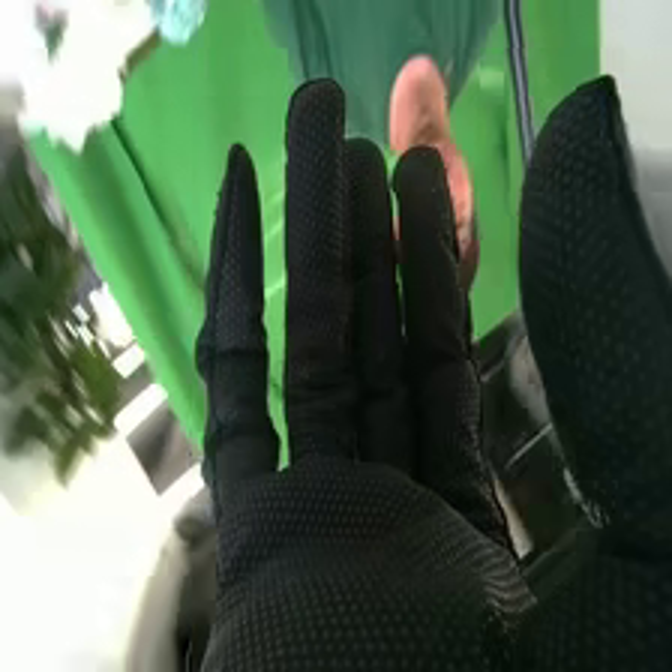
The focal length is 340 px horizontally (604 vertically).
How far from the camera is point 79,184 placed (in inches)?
40.08

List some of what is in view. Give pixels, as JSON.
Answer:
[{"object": "light blue flower", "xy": [178, 16]}]

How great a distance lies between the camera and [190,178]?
107.9cm

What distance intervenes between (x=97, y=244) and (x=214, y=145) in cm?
41.4

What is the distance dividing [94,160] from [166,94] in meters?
0.249

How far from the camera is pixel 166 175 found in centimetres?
106.0

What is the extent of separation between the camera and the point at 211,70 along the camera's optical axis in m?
1.002

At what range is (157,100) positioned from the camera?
995 mm

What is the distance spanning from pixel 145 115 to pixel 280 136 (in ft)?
1.315

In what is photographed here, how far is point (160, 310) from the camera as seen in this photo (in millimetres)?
1160

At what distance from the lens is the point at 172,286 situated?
3.784 ft

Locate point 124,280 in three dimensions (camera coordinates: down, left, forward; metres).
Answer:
(-0.098, 0.703, 1.102)

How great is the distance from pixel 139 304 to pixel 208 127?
0.414 m

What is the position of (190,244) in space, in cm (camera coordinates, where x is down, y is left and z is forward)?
(-16.8, 49.8, 113.3)

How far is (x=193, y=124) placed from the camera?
1.035 metres
